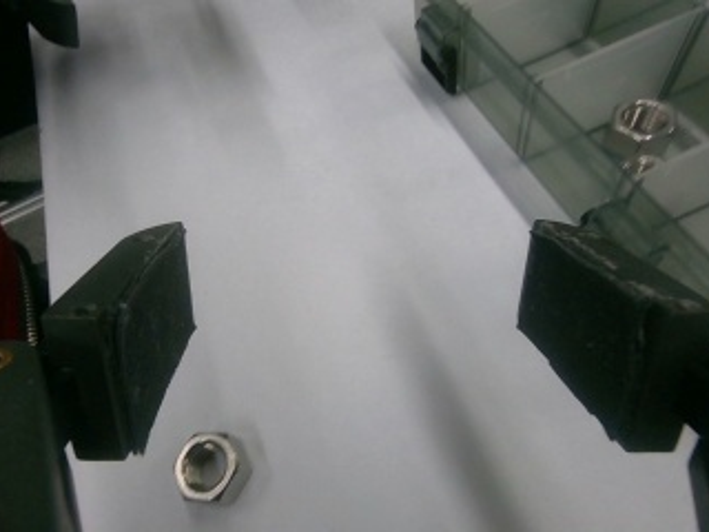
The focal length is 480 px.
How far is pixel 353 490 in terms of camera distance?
0.149m

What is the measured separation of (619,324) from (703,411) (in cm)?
1.6

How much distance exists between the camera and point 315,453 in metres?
0.156

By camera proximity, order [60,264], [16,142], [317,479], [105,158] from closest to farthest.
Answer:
[317,479], [60,264], [105,158], [16,142]

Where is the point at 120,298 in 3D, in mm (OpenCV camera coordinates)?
(-35, 5, 70)

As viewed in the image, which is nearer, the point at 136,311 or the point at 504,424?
the point at 136,311

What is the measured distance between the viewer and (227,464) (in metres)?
0.146

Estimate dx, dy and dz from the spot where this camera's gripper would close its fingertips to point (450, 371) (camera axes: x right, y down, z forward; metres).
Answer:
(0.030, 0.029, 0.050)

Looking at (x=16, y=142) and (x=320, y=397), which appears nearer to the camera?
(x=320, y=397)

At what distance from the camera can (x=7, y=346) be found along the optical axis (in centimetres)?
6.7

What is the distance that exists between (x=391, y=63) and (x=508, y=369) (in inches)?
6.36

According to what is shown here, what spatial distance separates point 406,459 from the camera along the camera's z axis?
0.495ft

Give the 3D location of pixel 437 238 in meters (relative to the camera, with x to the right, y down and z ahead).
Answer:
(0.032, -0.011, 0.189)

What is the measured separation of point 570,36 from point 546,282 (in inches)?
6.83

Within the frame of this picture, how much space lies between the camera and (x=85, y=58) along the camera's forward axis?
290 mm

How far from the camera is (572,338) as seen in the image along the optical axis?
0.089 meters

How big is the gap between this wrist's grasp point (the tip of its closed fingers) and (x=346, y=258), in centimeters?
7.8

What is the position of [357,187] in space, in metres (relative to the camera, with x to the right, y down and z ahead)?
(0.001, -0.034, 0.207)

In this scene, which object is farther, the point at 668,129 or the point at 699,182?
the point at 668,129

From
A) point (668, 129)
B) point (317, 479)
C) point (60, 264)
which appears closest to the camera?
point (317, 479)

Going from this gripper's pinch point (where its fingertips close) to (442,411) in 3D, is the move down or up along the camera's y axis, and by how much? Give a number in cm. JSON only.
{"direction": "down", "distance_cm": 4.0}

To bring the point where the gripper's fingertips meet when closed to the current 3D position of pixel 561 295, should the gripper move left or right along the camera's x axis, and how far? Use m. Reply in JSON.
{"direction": "right", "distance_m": 0.037}

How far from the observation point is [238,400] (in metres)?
0.168

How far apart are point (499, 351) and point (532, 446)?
3.1 centimetres

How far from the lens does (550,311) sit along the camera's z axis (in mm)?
95

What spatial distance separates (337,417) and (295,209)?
0.295 feet

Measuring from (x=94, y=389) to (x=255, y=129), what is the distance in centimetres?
18.8
